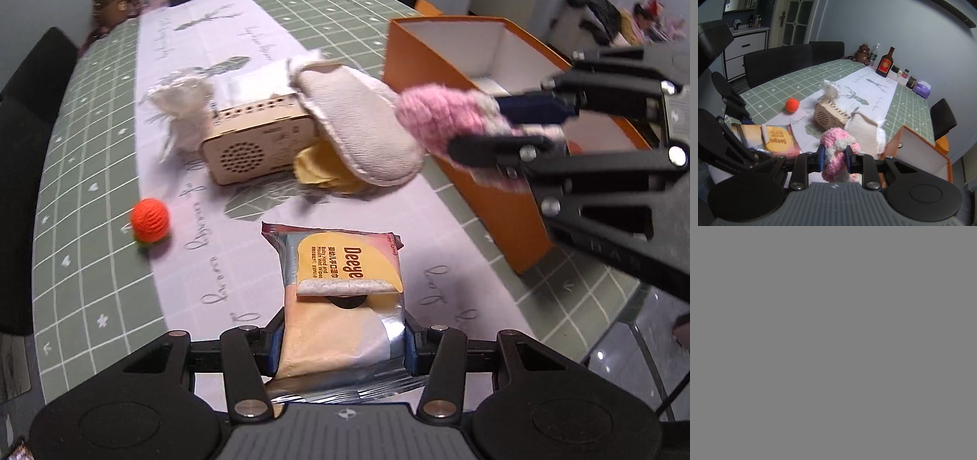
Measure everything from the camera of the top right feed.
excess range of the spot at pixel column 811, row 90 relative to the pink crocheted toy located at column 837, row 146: 40.7 centimeters
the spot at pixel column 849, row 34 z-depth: 106.0 centimeters
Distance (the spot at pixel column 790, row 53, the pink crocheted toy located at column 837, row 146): 63.3 centimeters
